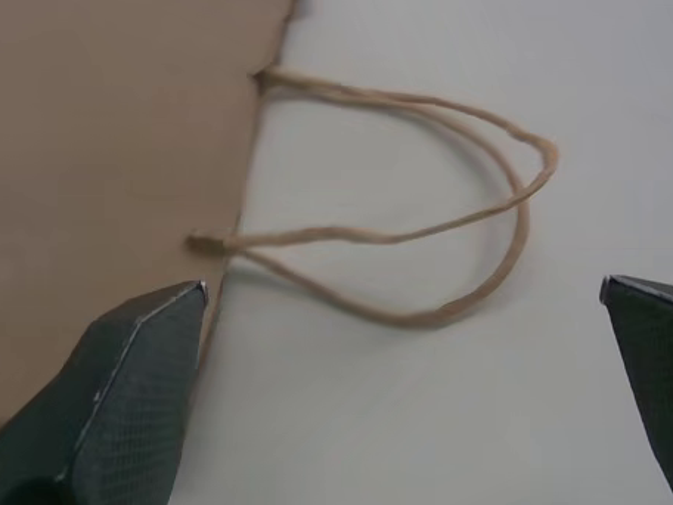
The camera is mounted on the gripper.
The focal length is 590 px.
From the lens, the surface at (660, 334) is about 8.3 centimeters away.
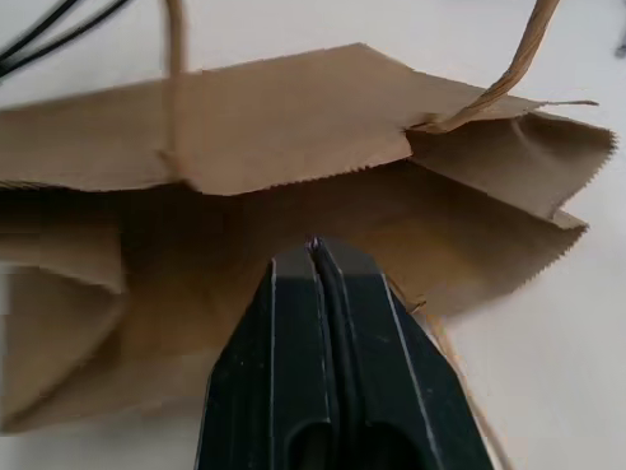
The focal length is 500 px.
From the lens, the surface at (433, 245) is about 20.0 centimeters away.
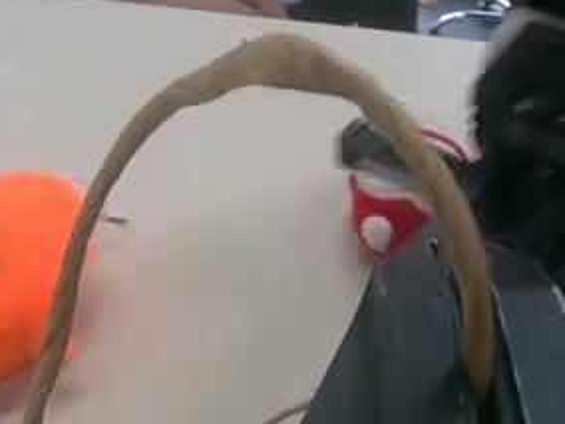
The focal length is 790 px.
From the lens, the surface at (317, 273) is about 33.9 centimeters away.
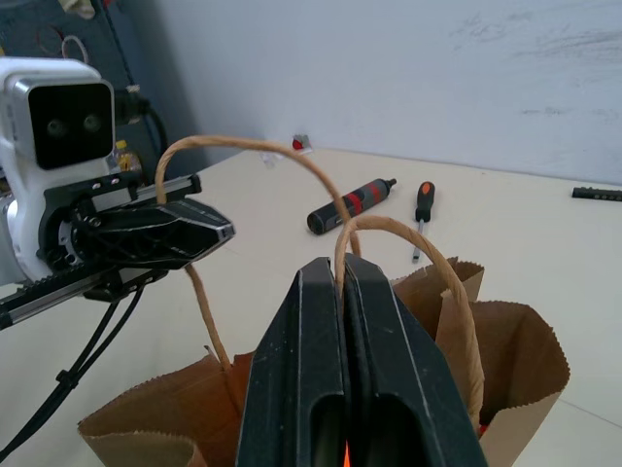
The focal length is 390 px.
From the lens, the surface at (56, 222) is about 18.1 centimeters away.
